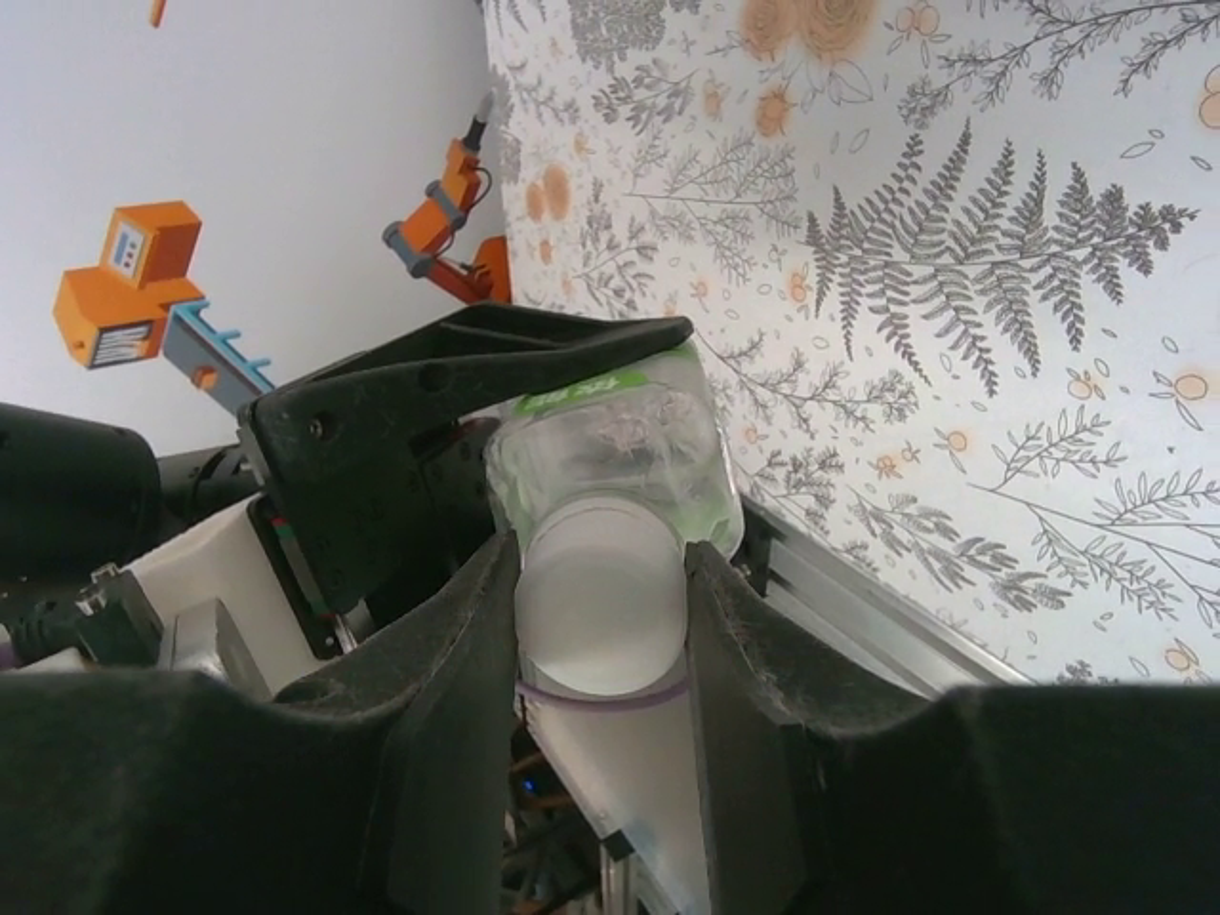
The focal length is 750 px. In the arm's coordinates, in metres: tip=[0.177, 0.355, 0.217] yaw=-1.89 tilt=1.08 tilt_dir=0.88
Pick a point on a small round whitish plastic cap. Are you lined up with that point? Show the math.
Small round whitish plastic cap: pixel (603, 576)
Spot straight below the gripper: (1167, 354)
Gap right in the picture ≈ 0.014 m, after correcting for the viewing angle (in raw pixels, the point is left of the landing spot)
Gap up in the picture ≈ 0.007 m, after correcting for the viewing angle (in raw pixels, the point is below the landing spot)
Picture right, in the arm's axes = (cos(yaw), sin(yaw)) = (cos(-1.89), sin(-1.89)) = (-0.314, -0.949)
Picture up, in the arm's axes = (-sin(yaw), cos(yaw)) = (0.949, -0.314)
Move = gap right · picture right + gap up · picture up = 0.014 · (-0.314, -0.949) + 0.007 · (0.949, -0.314) = (0.002, -0.015) m
New position = tip + move = (0.177, 0.355) + (0.002, -0.015) = (0.179, 0.340) m
Length of the move = √(0.002² + (-0.015)²) = 0.015 m
Lined up (within 0.02 m)? 0.015 < 0.02, so yes
